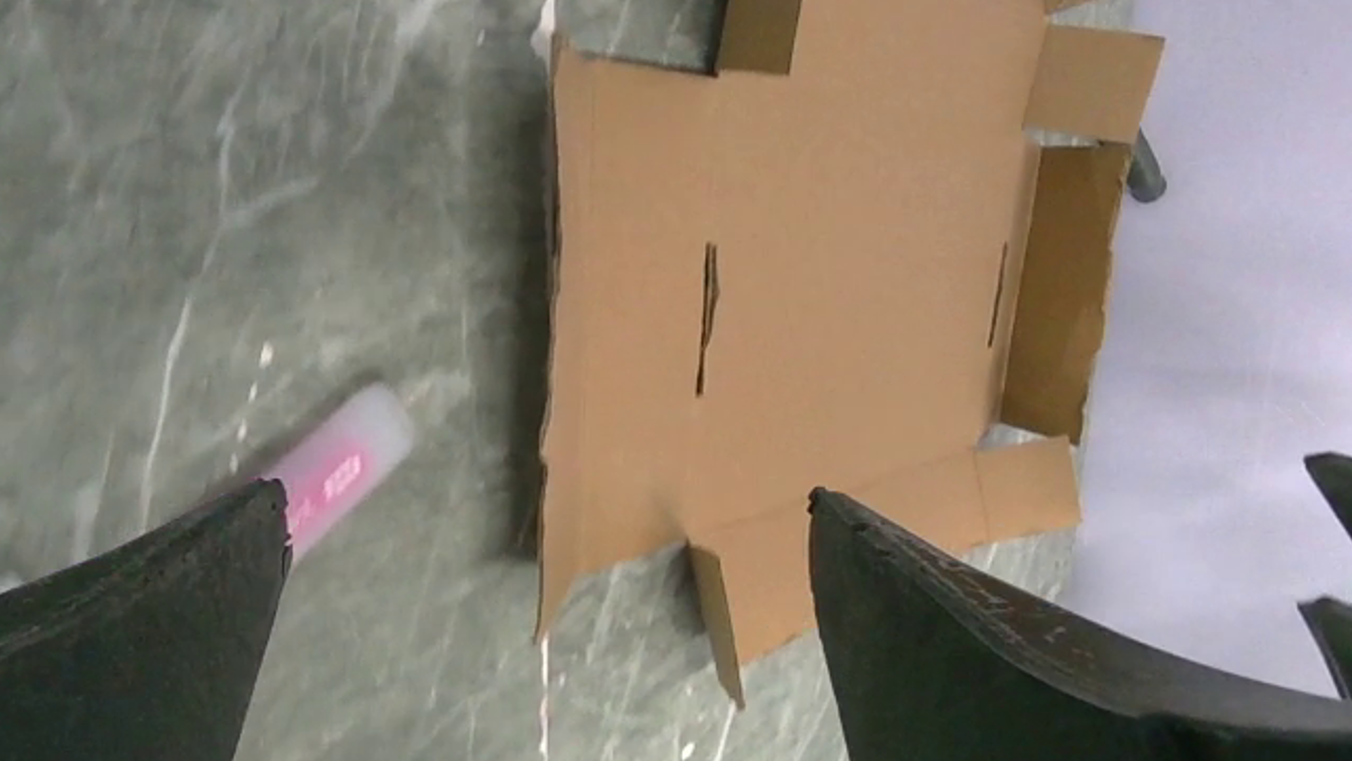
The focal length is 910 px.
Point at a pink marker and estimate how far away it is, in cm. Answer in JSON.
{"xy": [331, 471], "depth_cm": 24.0}
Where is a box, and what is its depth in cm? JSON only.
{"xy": [834, 243], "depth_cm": 41.7}
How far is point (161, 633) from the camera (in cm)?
10.6
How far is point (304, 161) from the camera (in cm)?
24.0
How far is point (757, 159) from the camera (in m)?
0.37
